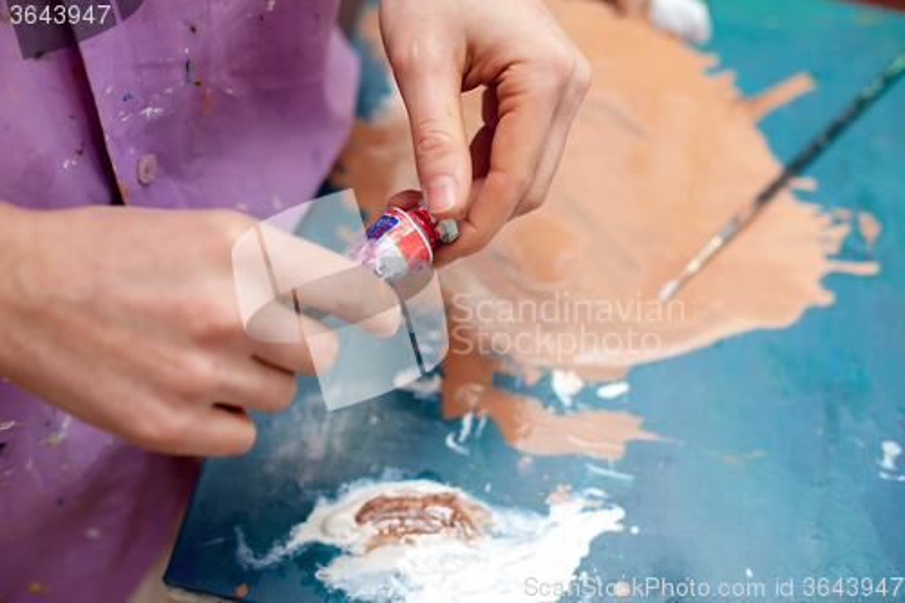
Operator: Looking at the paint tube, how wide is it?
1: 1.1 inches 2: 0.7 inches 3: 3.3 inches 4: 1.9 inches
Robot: 1
